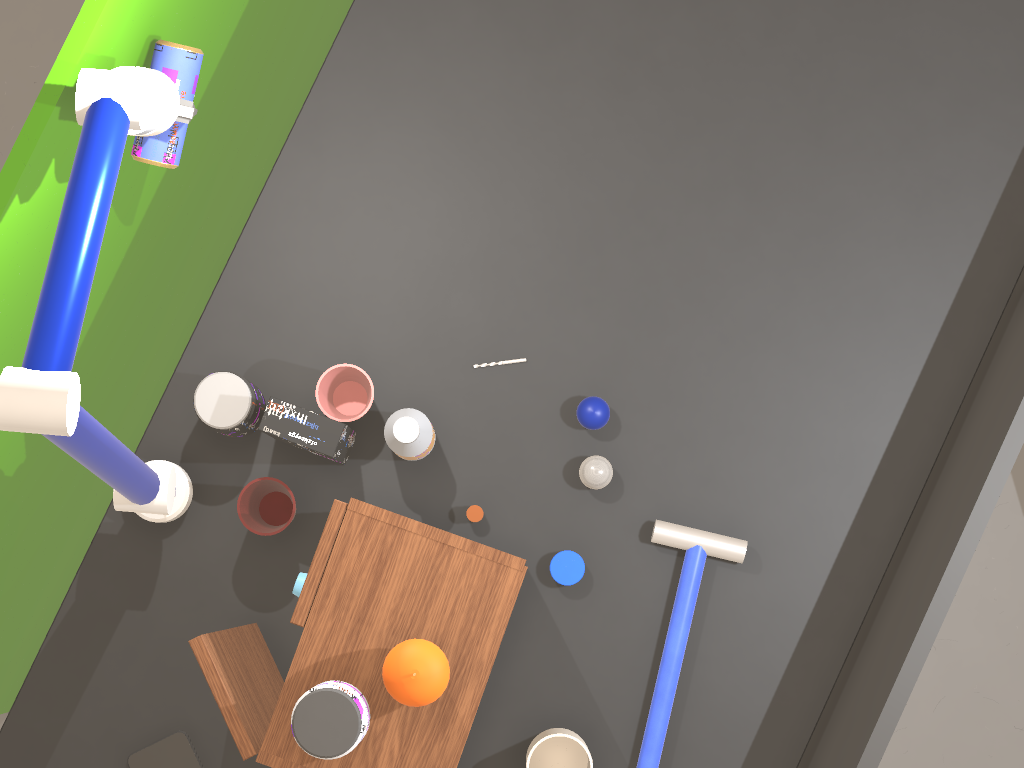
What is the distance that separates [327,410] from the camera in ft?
8.204

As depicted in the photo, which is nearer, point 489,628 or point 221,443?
point 489,628

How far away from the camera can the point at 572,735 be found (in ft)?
8.081

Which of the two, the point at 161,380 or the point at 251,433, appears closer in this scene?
the point at 251,433

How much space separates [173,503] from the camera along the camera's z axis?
2460mm

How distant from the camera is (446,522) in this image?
2558 mm

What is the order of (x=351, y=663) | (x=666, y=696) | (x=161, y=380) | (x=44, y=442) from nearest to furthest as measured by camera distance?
(x=351, y=663) → (x=666, y=696) → (x=44, y=442) → (x=161, y=380)

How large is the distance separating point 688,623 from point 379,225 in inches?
23.55

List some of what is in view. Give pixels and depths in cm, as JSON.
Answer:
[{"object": "hammer", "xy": [680, 622], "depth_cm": 252.2}]

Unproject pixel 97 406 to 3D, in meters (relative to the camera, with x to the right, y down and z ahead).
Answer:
(-0.565, 0.031, 2.946)

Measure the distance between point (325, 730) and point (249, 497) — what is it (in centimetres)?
55.4

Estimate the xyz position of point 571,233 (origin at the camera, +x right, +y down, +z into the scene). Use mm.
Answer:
(71, -180, 2587)

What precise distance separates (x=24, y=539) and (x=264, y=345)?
53.3 centimetres

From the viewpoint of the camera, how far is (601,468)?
8.282 ft

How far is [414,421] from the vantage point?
95.32 inches

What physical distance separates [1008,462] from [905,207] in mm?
423

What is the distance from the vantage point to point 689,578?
252.7 cm

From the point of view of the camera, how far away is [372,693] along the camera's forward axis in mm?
2087
